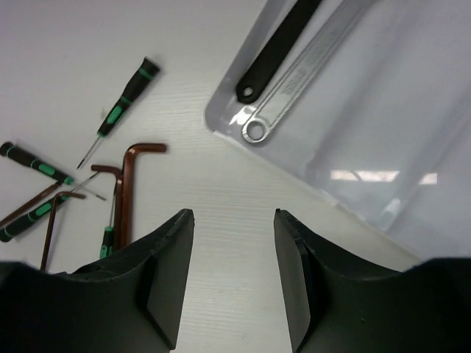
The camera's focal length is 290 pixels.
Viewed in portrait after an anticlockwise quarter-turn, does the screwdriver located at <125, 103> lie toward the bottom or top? bottom
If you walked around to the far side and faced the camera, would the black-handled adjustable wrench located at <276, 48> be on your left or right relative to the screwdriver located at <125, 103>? left
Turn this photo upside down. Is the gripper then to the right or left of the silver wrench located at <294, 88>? right
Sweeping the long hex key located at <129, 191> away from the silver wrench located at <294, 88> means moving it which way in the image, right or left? left
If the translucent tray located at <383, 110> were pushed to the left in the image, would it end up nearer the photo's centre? yes
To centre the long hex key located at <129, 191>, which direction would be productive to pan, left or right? left
